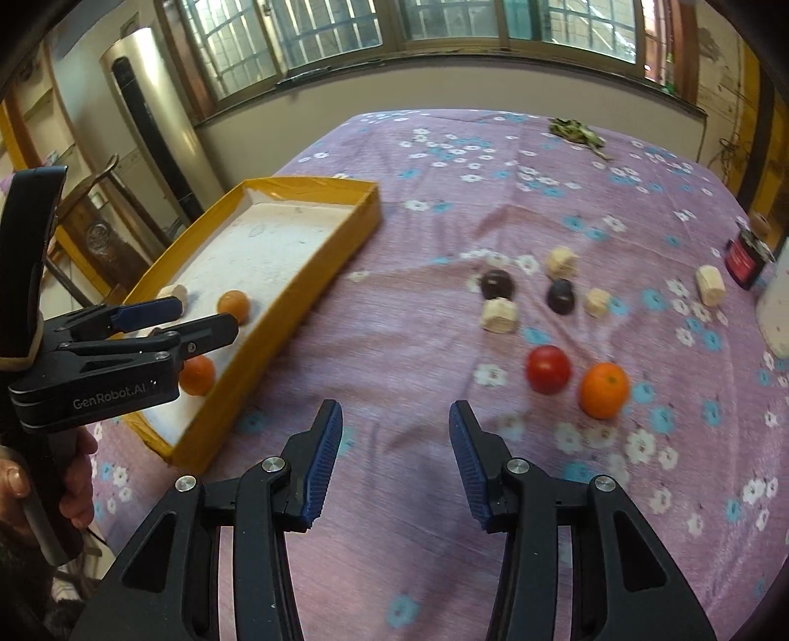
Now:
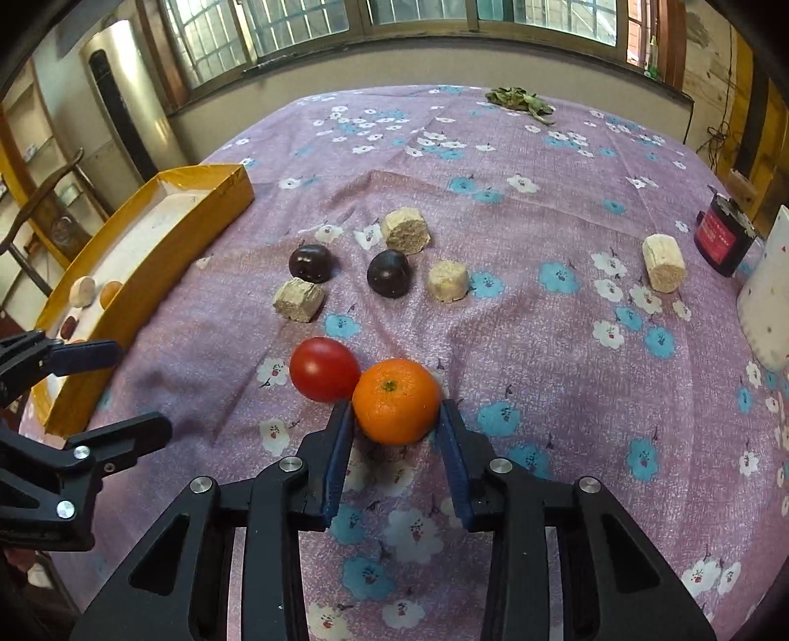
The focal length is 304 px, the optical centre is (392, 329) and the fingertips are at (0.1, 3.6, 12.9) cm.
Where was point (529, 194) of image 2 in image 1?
[621, 232]
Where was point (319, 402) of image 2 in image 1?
[546, 395]
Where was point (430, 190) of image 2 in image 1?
[555, 226]
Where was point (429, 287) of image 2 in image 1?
[589, 307]
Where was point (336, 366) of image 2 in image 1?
[564, 365]
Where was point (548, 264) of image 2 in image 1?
[646, 289]
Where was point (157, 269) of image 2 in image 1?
[312, 280]
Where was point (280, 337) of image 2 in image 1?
[486, 346]
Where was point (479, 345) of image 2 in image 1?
[623, 347]
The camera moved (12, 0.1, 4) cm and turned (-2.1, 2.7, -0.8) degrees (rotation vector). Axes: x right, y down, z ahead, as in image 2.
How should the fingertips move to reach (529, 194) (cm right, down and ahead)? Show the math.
In image 1: (621, 232)
Lens distortion: too large to triangulate
Depth ≈ 20.7 cm
Right of the camera ≈ 11.0 cm
Down from the camera ≈ -10.8 cm
From the fingertips = (right, down, depth) − fingertips = (11.0, -10.8, 20.7) − (0.1, 3.6, 12.9) = (10.9, -14.4, 7.8) cm
Would the fingertips close on that exact spot? no
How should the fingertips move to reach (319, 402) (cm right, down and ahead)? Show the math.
In image 1: (546, 395)
Lens distortion: too large to triangulate
Depth ≈ 13.1 cm
Right of the camera ≈ -3.2 cm
Down from the camera ≈ 3.3 cm
From the fingertips = (right, down, depth) − fingertips = (-3.2, 3.3, 13.1) − (0.1, 3.6, 12.9) = (-3.3, -0.3, 0.2) cm
Would the fingertips close on that exact spot? maybe
